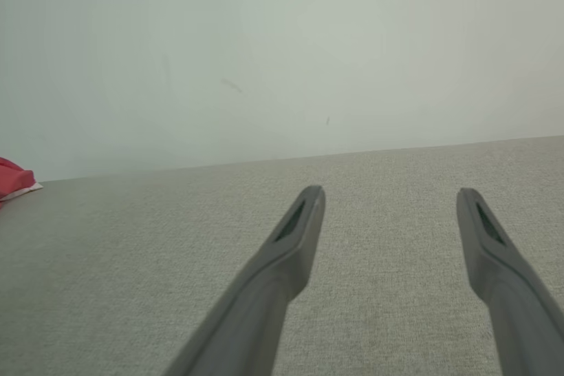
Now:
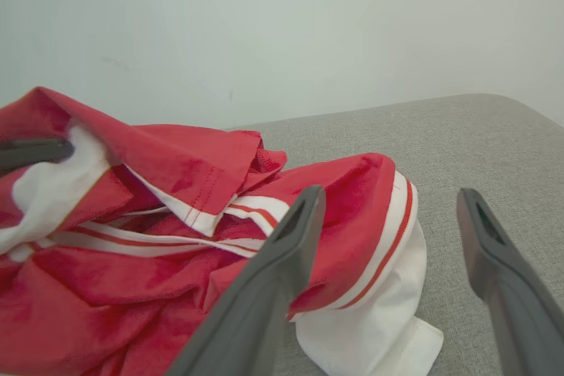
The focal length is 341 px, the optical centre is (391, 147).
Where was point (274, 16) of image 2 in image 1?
[376, 45]
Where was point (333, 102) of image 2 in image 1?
[425, 131]
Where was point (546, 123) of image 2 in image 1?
out of view
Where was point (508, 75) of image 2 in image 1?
out of view
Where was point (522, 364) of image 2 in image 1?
on the gripper
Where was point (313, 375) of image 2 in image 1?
out of view
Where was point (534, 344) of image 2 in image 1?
on the gripper
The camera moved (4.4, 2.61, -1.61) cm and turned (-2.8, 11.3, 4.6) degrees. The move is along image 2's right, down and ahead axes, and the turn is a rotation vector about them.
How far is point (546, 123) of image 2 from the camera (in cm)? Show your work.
In image 1: out of view, so can't triangulate
Depth ≈ 43.2 cm
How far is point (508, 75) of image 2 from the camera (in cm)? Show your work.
In image 1: out of view, so can't triangulate
Depth ≈ 72.4 cm
